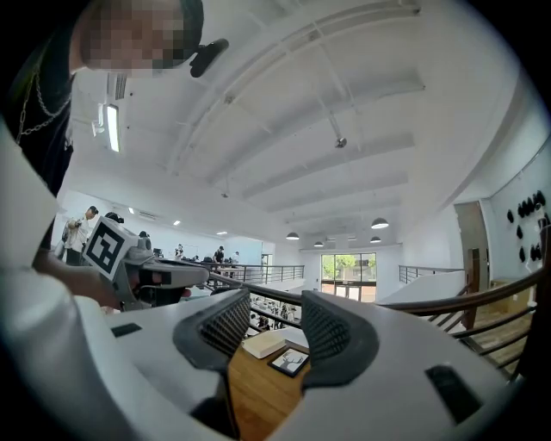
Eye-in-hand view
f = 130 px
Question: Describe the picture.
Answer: A fisheye view from a gripper shows its dark ridged jaws over a wooden surface in a bright, white-walled hall with railings, hanging lamps and people, one of them close by with a blurred face.

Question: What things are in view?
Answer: In view are two dark ridged gripper jaws, a wooden surface with a pale flat object and a dark-edged card-like item, a black-and-white square marker, railings, hanging lamps, and several people.

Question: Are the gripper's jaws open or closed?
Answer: The gripper's jaws are open.

Question: I want the depth gap: how far behind the point at pixel (265, 342) is the surface at (277, 105) (m)? Answer in JSON.
Answer: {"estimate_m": 1.14}

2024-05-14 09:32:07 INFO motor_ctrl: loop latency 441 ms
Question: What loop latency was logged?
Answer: 441 ms

